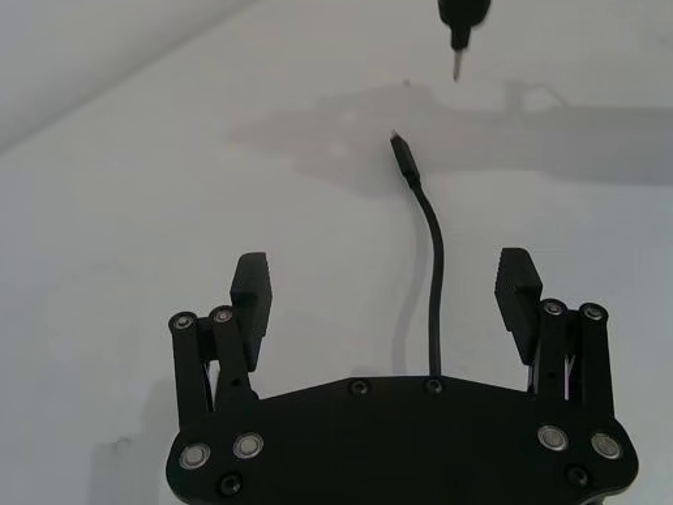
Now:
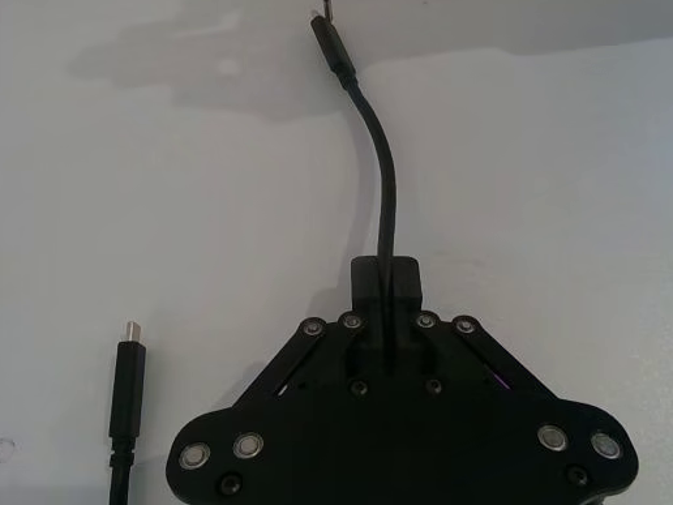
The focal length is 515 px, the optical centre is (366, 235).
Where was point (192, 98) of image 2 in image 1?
[290, 189]
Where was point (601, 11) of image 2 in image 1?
[621, 147]
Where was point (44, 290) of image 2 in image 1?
[163, 326]
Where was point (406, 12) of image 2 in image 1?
[464, 136]
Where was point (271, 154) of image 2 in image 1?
[350, 237]
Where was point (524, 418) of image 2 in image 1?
on the gripper
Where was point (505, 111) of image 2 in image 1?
[538, 220]
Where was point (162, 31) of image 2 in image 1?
[270, 136]
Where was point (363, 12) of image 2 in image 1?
[429, 134]
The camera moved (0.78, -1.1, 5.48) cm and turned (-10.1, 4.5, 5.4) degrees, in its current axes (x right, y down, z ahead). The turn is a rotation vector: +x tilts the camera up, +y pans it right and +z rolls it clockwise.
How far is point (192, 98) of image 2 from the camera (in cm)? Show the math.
Match in image 1: (290, 189)
Lens distortion: small
With the camera's turn undone = (290, 189) rotated by (10.1, -4.5, -5.4) degrees = (236, 103)
Shift in x = 236 - 192 = 44 px
Pixels from centre = 236 - 366 = -130 px
Depth = (focal length × move right - pixels from centre × move ahead) / shift = (515 × 0.78 - (-130) × 5.48) / 44 = (401.7 - (-712.4)) / 44 = 1114.1 / 44 = 25.3 cm
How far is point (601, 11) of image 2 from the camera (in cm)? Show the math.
Match in image 1: (621, 147)
Lens distortion: small
With the camera's turn undone = (621, 147) rotated by (10.1, -4.5, -5.4) degrees = (570, 32)
Shift in x = 570 - 601 = -31 px
Pixels from centre = 570 - 366 = 204 px
Depth = (focal length × move right - pixels from centre × move ahead) / shift = (515 × 0.78 - 204 × 5.48) / (-31) = (401.7 - 1117.92) / (-31) = -716.22 / (-31) = 23.1 cm
